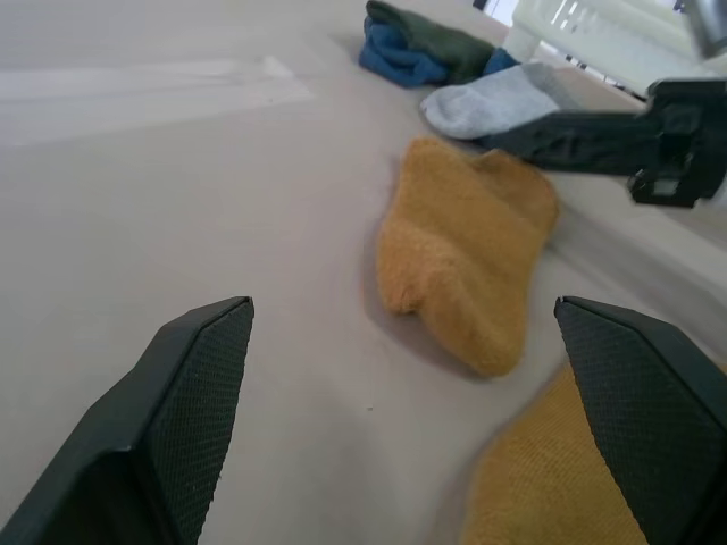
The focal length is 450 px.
<question>What's the camera's distance to the spot at column 608, row 458?</question>
<answer>Along the camera's viewing axis, the spot at column 608, row 458 is 8.2 cm out.</answer>
<question>At what distance from the camera does the spot at column 567, row 140 appear?</question>
<answer>Along the camera's viewing axis, the spot at column 567, row 140 is 22.2 cm out.</answer>
<question>The spot at column 450, row 256 closer than the spot at column 566, row 48? Yes or no?</question>
<answer>Yes.</answer>
<question>Pick the farther one: the spot at column 500, row 451 or the spot at column 721, row 282.</question>
<answer>In terms of distance to the camera, between the spot at column 500, row 451 and the spot at column 721, row 282 the larger belongs to the spot at column 721, row 282.</answer>
<question>How far off is the spot at column 379, row 351 from whoever took this picture?</question>
<answer>Along the camera's viewing axis, the spot at column 379, row 351 is 15.5 cm out.</answer>
<question>Give me the direct distance from the spot at column 608, row 458 to the spot at column 450, row 256.</question>
<answer>A string stretched from the spot at column 608, row 458 to the spot at column 450, row 256 would measure 10.4 cm.</answer>
